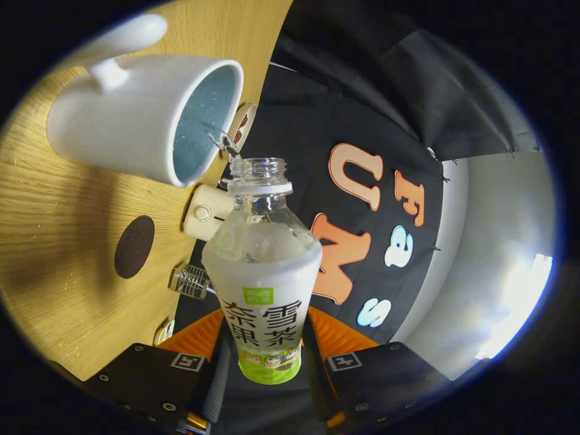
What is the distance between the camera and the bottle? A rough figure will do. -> 0.08 metres
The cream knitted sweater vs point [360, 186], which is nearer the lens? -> The camera can't see the cream knitted sweater from here.
